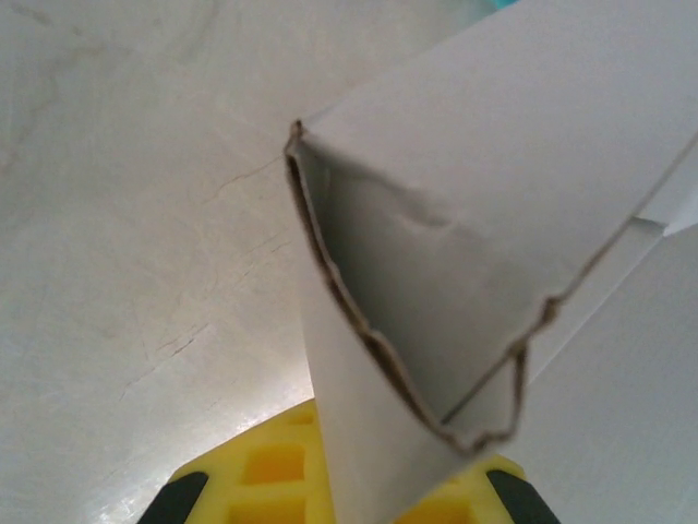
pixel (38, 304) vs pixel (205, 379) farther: Pixel (205, 379)
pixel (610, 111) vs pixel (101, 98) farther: Pixel (101, 98)
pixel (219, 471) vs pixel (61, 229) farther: Pixel (61, 229)
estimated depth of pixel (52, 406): 0.141 meters
